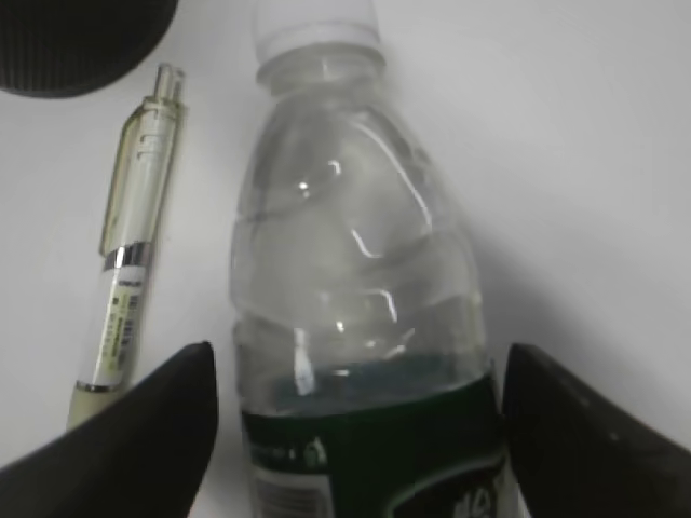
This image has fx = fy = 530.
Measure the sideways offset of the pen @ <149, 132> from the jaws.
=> left: 0.059 m
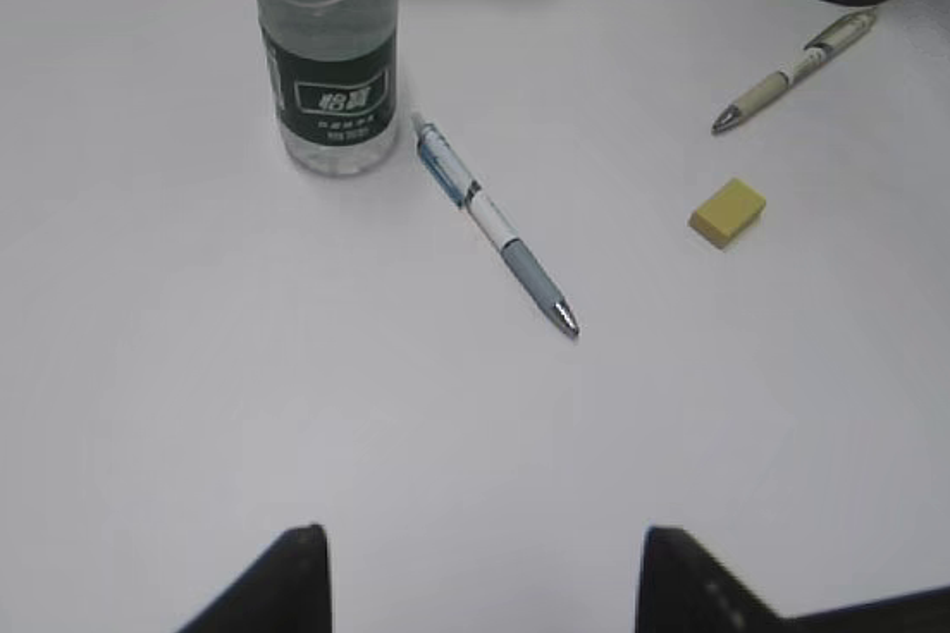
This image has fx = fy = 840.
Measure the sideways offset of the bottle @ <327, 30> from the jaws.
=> left: 0.058 m
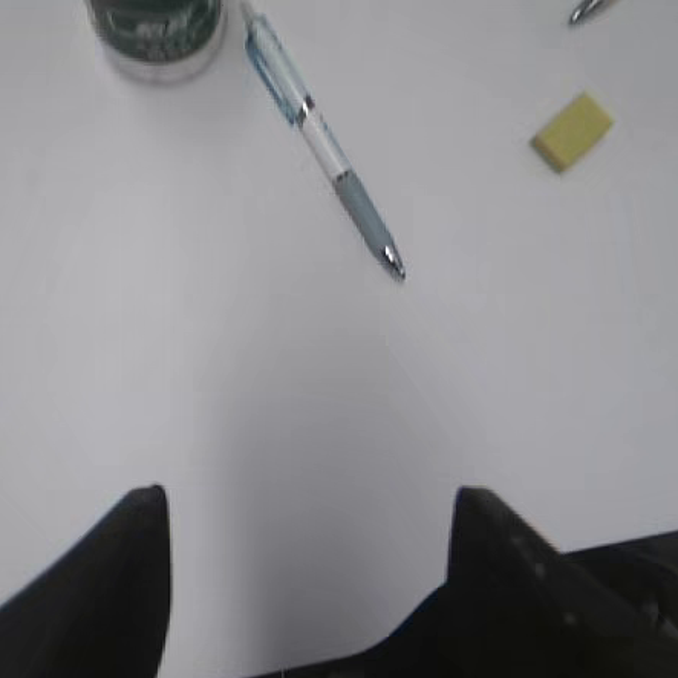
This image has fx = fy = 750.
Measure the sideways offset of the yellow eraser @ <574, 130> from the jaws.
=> right: 0.128 m
